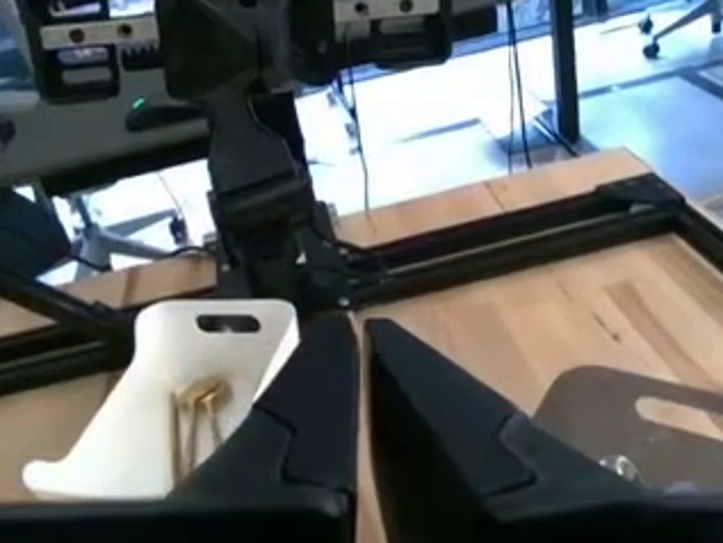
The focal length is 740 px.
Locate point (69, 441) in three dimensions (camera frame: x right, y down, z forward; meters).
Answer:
(-0.239, 0.138, 0.594)

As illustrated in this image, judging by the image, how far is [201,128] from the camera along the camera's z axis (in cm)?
99.6

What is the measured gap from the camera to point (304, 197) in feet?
2.084

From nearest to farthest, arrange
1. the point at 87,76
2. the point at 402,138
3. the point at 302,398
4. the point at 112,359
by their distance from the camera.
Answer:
1. the point at 302,398
2. the point at 87,76
3. the point at 112,359
4. the point at 402,138

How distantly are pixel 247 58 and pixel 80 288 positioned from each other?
24.44 inches

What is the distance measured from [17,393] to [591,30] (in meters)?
3.521

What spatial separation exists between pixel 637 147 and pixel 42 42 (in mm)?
2672

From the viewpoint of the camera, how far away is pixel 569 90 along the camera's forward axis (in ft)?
8.822

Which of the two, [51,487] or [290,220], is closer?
[51,487]

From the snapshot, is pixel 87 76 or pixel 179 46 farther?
pixel 87 76

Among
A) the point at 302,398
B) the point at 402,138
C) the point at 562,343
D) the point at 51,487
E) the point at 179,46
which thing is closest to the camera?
the point at 302,398

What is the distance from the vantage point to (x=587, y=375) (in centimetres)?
44.9

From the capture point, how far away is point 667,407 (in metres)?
0.438

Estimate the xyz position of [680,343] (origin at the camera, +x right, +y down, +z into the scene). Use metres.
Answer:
(0.236, 0.052, 0.574)

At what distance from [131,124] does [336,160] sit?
196.4 centimetres

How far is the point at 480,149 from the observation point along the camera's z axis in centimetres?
282.1

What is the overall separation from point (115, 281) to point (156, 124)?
0.297 metres

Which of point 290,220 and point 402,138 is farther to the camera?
point 402,138

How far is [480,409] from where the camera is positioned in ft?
0.251

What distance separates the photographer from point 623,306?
620mm

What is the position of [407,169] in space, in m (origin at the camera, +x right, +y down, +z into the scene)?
(0.166, -0.386, 2.785)

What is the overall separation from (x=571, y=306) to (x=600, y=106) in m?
2.625

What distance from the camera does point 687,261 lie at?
654mm
